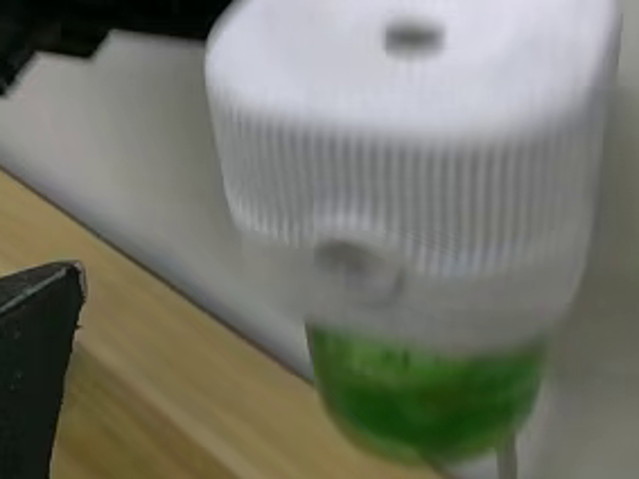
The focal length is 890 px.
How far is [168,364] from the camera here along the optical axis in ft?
1.254

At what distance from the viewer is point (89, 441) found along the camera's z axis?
0.360 metres

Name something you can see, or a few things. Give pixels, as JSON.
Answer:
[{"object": "green liquid bottle", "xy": [425, 387]}]

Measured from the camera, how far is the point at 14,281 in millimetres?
95

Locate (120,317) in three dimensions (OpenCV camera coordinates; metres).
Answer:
(-0.091, 0.036, 0.404)

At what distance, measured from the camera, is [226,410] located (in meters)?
0.362

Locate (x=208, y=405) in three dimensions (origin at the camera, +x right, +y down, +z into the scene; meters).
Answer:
(-0.045, 0.068, 0.365)

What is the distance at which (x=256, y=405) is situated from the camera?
361 mm

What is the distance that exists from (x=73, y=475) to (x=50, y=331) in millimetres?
278

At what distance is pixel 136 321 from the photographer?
0.401 m

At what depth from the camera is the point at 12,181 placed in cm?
52.1

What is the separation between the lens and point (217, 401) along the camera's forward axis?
36.5 cm
